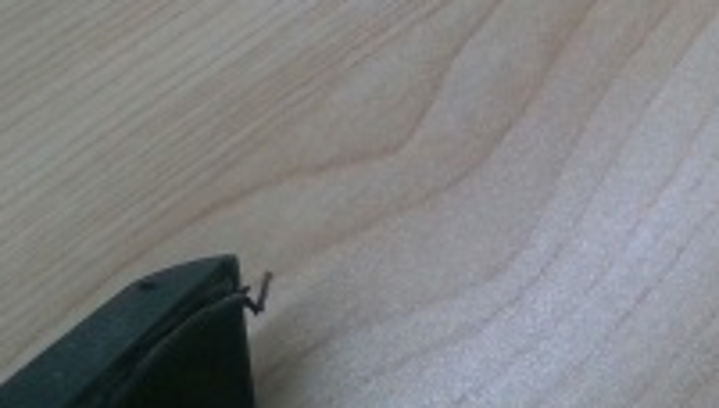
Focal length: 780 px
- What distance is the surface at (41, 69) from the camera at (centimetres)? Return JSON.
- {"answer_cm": 13.4}
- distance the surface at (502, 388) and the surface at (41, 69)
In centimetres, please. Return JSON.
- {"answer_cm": 8.8}
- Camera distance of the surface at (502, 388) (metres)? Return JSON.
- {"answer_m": 0.097}
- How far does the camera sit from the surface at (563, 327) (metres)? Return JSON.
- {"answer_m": 0.099}
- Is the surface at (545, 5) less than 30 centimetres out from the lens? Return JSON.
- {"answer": true}
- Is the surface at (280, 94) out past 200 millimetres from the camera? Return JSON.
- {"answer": false}
